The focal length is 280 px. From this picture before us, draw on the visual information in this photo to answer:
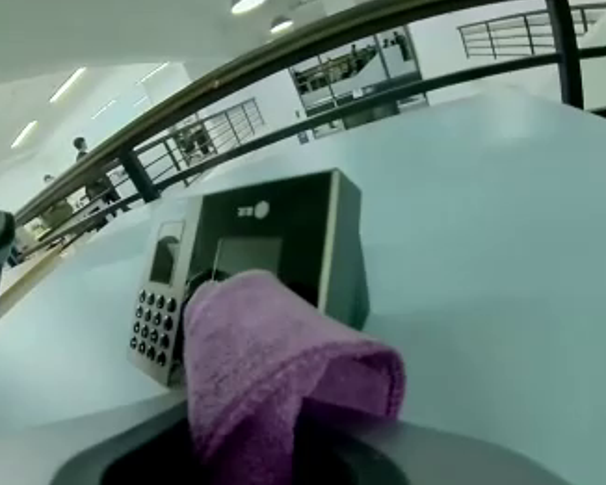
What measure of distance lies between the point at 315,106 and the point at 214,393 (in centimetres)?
756.2

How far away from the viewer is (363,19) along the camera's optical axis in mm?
577

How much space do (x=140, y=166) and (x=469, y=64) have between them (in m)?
7.271

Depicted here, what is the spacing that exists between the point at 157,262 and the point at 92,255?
0.547 meters

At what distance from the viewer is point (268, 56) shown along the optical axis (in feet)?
2.091

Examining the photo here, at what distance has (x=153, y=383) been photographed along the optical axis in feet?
0.607

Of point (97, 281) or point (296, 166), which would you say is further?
point (296, 166)

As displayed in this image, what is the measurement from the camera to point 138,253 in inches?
17.55

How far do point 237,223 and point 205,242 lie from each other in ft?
0.085

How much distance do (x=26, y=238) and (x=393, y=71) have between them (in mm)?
7613

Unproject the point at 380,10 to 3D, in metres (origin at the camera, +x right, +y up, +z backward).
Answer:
(0.208, 0.539, -0.563)

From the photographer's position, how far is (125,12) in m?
2.380

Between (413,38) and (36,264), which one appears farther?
(413,38)

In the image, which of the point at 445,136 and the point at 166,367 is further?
the point at 445,136

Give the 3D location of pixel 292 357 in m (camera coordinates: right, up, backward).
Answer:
(-0.002, -0.031, -0.073)

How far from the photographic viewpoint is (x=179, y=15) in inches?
132.10

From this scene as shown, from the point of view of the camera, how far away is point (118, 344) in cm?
23.8

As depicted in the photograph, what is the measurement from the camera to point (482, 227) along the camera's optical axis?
22.7 cm

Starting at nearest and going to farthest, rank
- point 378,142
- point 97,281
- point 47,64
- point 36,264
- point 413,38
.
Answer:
1. point 97,281
2. point 378,142
3. point 36,264
4. point 47,64
5. point 413,38

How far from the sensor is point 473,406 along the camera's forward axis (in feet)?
0.402

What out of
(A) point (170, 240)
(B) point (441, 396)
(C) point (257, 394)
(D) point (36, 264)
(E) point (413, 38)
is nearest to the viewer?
(C) point (257, 394)

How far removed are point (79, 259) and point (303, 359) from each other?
75.2cm

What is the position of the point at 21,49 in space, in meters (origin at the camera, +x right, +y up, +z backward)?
(-2.322, 1.768, -1.361)
